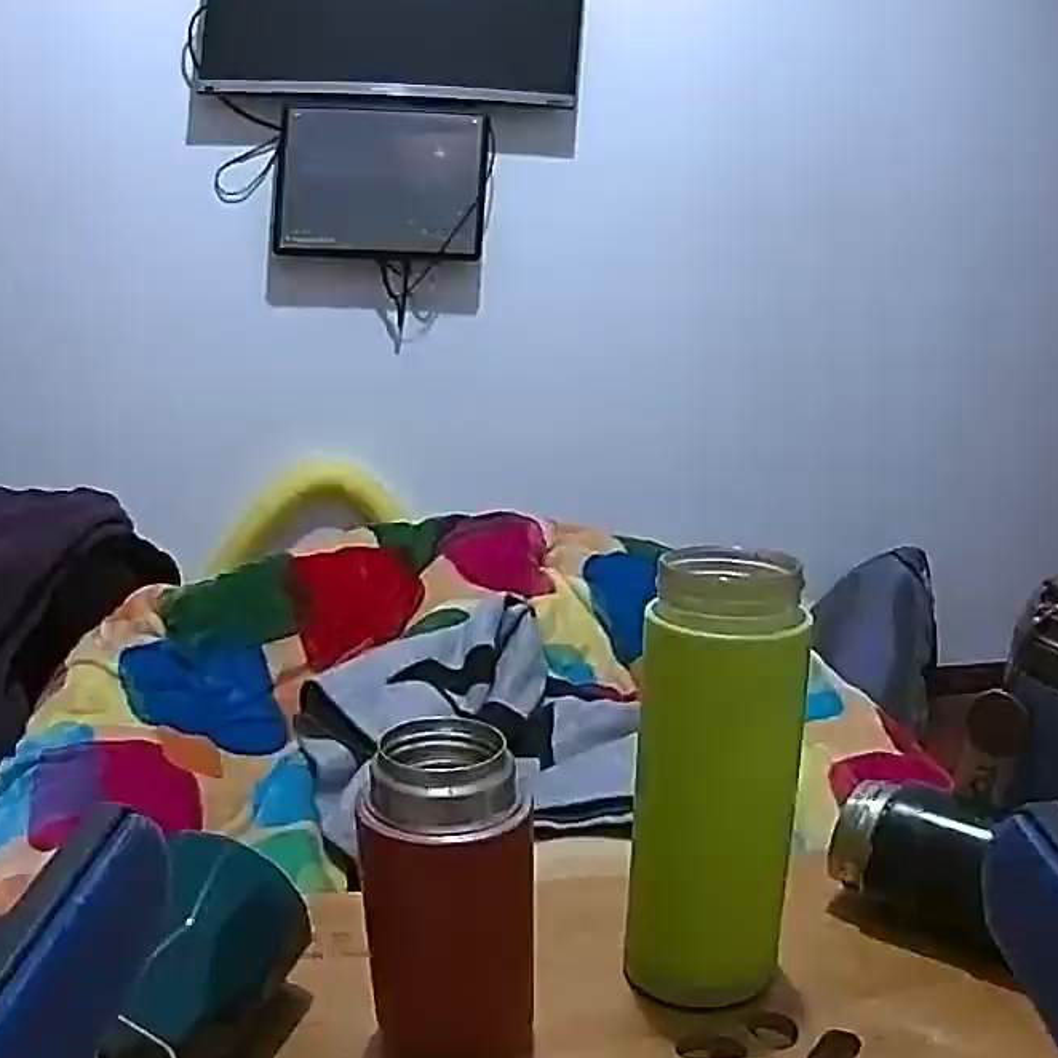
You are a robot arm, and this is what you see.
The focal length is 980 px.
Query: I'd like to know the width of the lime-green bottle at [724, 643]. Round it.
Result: About 6 centimetres across.
